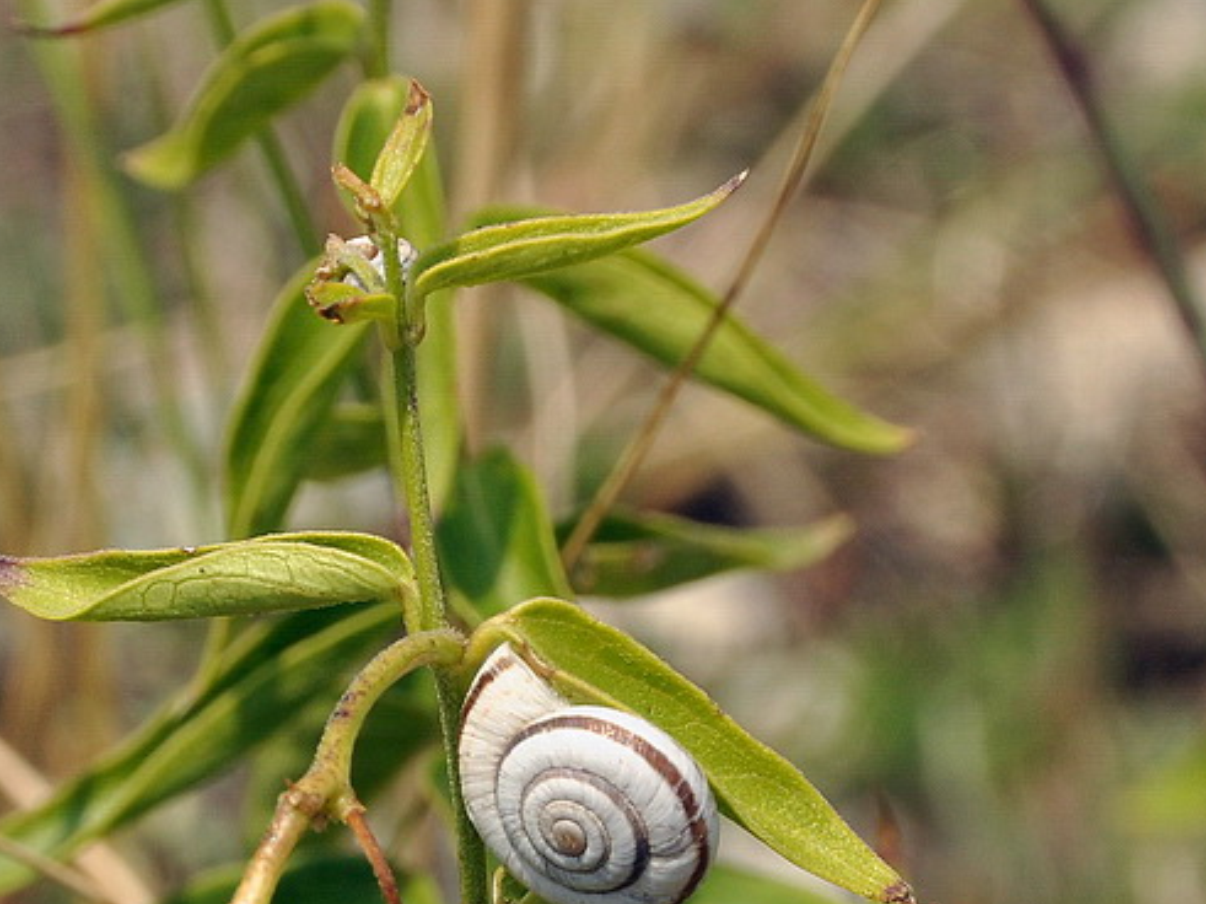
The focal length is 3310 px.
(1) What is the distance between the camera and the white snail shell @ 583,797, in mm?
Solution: ~144 millimeters
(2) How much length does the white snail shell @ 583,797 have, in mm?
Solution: ~13 millimeters
